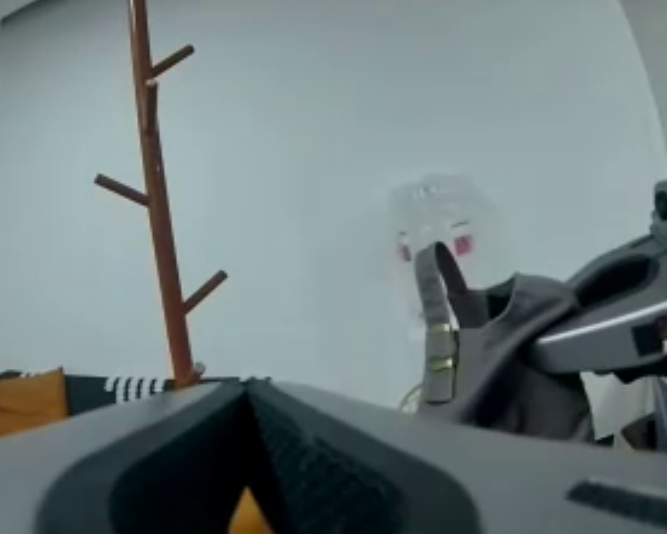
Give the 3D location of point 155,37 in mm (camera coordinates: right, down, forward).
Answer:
(-795, -1075, 1348)

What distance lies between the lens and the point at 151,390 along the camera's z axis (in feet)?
4.829

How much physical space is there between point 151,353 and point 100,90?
1306mm

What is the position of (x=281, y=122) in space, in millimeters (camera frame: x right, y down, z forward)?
(-198, -593, 1404)

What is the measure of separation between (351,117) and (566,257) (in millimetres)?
1048

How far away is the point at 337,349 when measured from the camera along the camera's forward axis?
1492 mm

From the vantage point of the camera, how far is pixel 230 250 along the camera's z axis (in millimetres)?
1460

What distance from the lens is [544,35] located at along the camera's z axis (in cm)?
136.5

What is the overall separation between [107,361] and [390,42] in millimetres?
1934

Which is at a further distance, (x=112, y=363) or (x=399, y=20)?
(x=112, y=363)

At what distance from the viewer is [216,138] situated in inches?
55.49

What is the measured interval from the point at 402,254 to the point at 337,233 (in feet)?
0.923

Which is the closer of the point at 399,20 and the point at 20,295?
the point at 399,20

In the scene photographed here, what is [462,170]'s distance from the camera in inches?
56.05

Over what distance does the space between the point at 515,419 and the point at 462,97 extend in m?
1.474

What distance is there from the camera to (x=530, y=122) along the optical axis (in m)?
1.404

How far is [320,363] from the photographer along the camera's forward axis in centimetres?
150.1

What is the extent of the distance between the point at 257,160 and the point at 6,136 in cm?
148.6

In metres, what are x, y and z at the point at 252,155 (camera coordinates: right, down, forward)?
(-0.323, -0.456, 1.418)

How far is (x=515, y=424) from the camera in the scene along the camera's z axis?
209 millimetres
